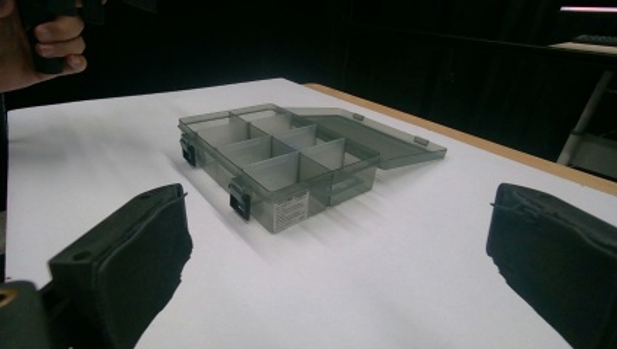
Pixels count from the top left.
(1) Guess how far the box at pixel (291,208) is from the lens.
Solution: ~25.5 cm
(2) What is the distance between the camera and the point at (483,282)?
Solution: ~22.4 cm
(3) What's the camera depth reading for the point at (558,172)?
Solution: ~40.7 cm
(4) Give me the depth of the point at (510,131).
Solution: ~160.5 cm
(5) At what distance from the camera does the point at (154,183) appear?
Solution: ~31.0 cm
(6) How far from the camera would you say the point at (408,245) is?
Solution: ~25.4 cm
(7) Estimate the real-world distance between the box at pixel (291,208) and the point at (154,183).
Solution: ~14.9 cm
